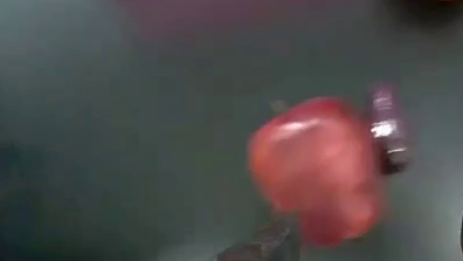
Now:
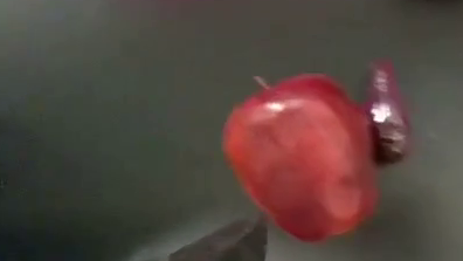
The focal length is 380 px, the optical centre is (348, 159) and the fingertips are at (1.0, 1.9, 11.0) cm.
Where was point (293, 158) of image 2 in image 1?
[313, 169]
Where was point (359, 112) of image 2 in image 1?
[366, 129]
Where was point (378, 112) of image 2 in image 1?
[381, 129]
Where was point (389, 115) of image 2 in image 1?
[394, 129]
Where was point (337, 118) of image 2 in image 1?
[350, 134]
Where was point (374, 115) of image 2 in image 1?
[376, 131]
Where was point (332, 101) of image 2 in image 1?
[344, 119]
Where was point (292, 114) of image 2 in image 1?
[310, 131]
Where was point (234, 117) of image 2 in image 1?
[259, 135]
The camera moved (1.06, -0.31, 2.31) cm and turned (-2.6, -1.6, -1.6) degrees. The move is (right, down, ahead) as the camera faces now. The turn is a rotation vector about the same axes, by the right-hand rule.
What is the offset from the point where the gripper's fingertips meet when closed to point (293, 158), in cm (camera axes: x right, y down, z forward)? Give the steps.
Same point in image 1: (313, 169)
Lens distortion: small
With the camera's turn undone = (313, 169) rotated by (2.6, 1.6, 1.6) degrees = (324, 151)
Disparity in x = 324 - 293 = 31 px
Pixels from centre = 324 - 348 = -24 px
Depth = (focal length * move right - pixels from centre * move ahead) / disparity = (380 * 1.06 - (-24) * 2.31) / 31 = (402.8 - (-55.44)) / 31 = 458.24 / 31 = 14.8 cm
Right of the camera = (x - centre x) * depth / focal length = (293 - 348) * 14.8 / 380 = -2.1 cm
Down from the camera = (y - centre y) * depth / focal length = (158 - 159) * 14.8 / 380 = 0.0 cm
From the fingertips = (right, down, depth) - fingertips = (-2.1, 0.0, 14.8) - (1.0, 1.9, 11.0) = (-3.1, -1.9, 3.8) cm
Would the fingertips close on that exact spot? no
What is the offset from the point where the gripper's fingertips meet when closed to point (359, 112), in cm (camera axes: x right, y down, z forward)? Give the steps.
Same point in image 1: (366, 129)
Lens distortion: small
With the camera's turn undone = (366, 129) rotated by (2.6, 1.6, 1.6) degrees = (378, 112)
Disparity in x = 378 - 359 = 19 px
Pixels from centre = 378 - 348 = 30 px
Depth = (focal length * move right - pixels from centre * move ahead) / disparity = (380 * 1.06 - 30 * 2.31) / 19 = (402.8 - 69.3) / 19 = 333.5 / 19 = 17.6 cm
Right of the camera = (x - centre x) * depth / focal length = (359 - 348) * 17.6 / 380 = 0.5 cm
Down from the camera = (y - centre y) * depth / focal length = (112 - 159) * 17.6 / 380 = -2.2 cm
From the fingertips = (right, down, depth) - fingertips = (0.5, -2.2, 17.6) - (1.0, 1.9, 11.0) = (-0.5, -4.1, 6.6) cm
Would the fingertips close on that exact spot? no
